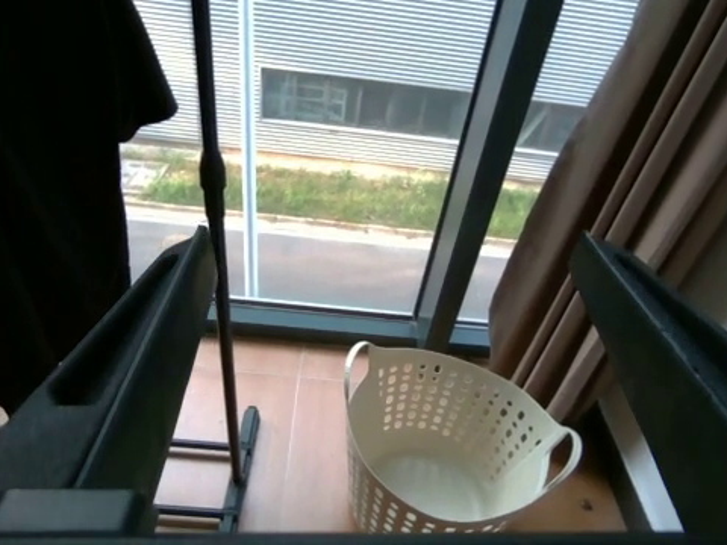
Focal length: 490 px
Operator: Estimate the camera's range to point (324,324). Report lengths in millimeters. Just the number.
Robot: 1541
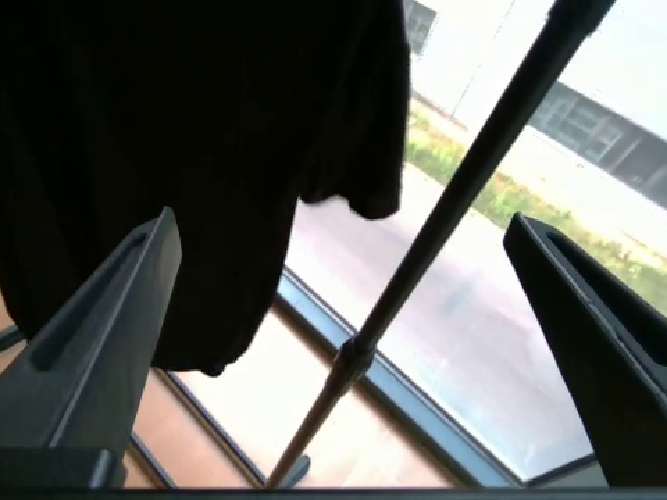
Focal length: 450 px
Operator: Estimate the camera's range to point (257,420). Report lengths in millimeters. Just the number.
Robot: 1149
